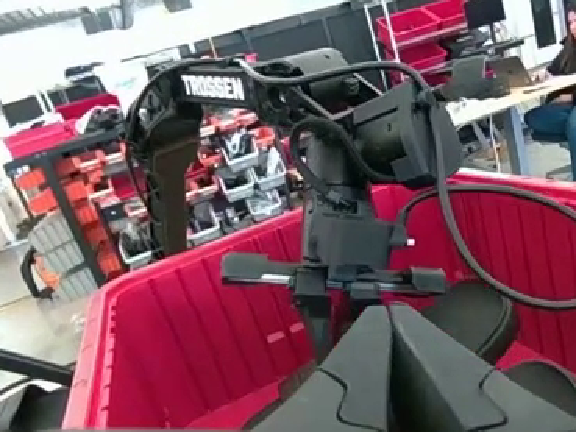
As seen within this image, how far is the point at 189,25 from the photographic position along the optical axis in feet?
17.302

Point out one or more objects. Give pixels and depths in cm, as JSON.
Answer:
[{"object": "desk", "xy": [517, 99], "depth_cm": 272.6}]

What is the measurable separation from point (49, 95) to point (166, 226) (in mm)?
3574

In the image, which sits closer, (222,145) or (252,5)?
(222,145)

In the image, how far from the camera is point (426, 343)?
3.15 inches

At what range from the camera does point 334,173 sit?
413 mm

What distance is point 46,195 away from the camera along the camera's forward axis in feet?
9.249

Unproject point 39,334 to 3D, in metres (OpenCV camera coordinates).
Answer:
(-1.735, 0.839, 3.674)

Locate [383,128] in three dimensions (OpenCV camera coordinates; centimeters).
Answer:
(7.1, -6.5, 37.2)

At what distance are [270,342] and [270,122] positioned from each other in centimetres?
30.6

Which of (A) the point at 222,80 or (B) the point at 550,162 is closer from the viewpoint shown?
(A) the point at 222,80

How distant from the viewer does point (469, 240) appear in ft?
1.849

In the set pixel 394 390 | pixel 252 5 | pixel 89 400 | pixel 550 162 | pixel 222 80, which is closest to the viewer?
pixel 394 390

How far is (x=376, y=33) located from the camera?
498.2 centimetres

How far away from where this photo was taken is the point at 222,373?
61.1 centimetres

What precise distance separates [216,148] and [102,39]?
3.592 m

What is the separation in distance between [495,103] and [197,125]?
2.557 m

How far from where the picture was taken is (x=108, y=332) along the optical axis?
467 mm
